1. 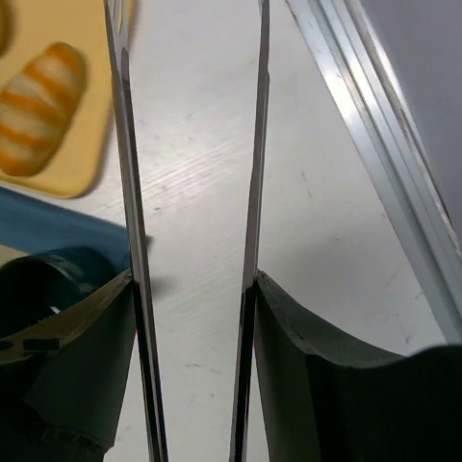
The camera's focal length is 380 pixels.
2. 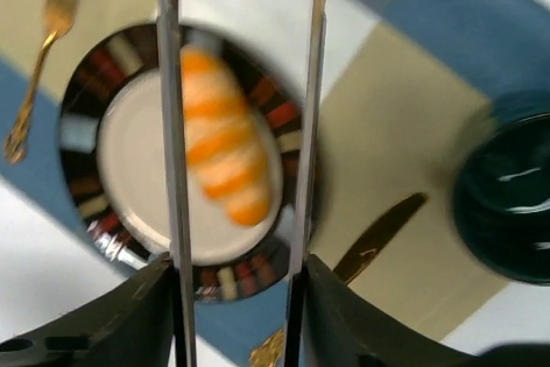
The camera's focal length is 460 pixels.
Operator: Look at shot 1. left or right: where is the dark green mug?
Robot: Left
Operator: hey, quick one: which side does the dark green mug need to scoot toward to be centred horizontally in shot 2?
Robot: Left
